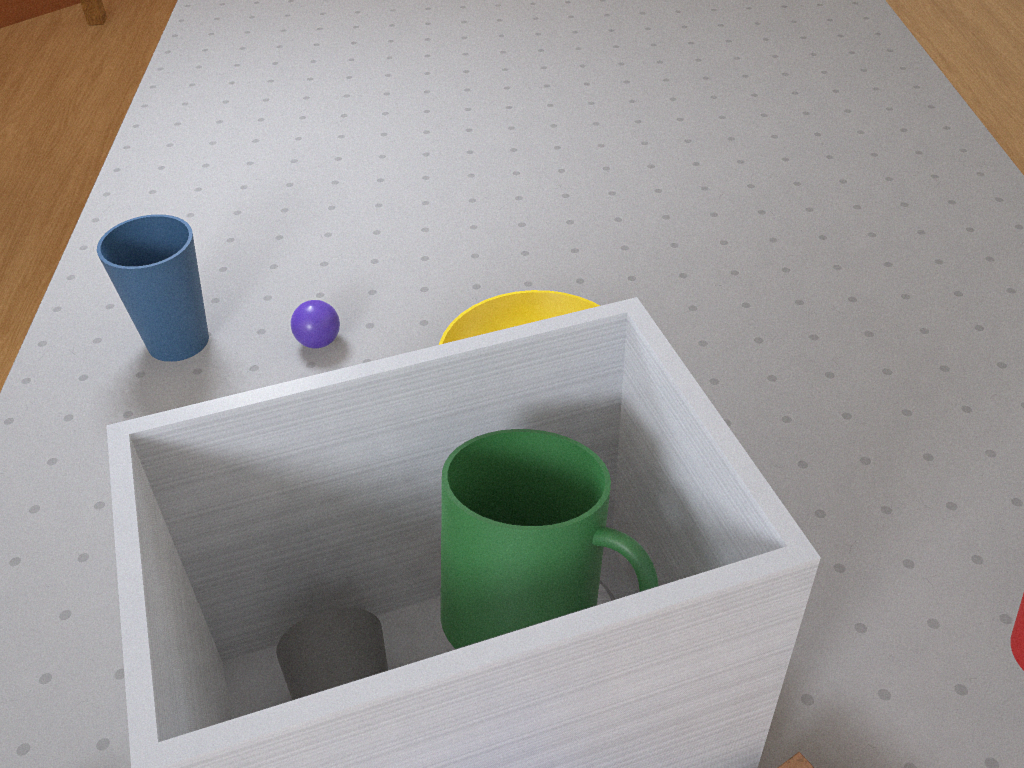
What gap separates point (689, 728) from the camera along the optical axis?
526mm

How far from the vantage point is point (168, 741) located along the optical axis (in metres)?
0.398

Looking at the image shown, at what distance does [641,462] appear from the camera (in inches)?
24.57

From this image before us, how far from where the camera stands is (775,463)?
2.590 feet

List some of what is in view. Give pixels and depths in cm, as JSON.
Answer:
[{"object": "ball", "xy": [315, 324], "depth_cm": 87.3}]

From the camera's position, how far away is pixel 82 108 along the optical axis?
299.2 centimetres

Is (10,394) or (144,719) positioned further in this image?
(10,394)

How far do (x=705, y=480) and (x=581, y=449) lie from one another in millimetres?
68

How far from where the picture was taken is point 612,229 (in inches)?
40.33

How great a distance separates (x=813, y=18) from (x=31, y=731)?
1.245m

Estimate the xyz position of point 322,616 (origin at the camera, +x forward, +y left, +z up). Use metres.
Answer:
(0.615, 0.115, -0.141)

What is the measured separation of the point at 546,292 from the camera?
2.954 feet

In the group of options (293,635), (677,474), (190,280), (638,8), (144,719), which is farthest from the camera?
(638,8)

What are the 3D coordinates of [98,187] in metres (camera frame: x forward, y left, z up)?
(1.107, 0.451, 0.214)

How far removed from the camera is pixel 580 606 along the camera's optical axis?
0.532m

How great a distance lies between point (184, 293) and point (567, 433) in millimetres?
392

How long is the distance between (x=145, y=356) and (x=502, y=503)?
1.506ft

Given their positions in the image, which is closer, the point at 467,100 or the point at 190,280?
the point at 190,280
